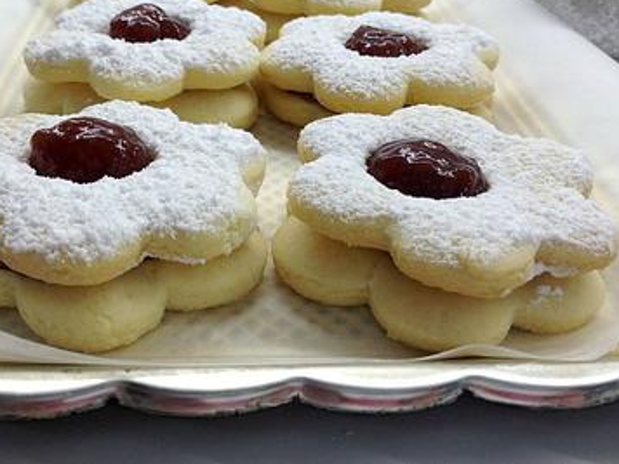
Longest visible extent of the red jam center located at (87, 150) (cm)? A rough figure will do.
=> ~2 centimeters
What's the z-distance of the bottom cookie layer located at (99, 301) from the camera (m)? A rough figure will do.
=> ~0.25 meters
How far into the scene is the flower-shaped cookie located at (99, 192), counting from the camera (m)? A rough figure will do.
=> ~0.26 meters
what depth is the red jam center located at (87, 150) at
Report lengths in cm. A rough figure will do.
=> ~27 centimeters
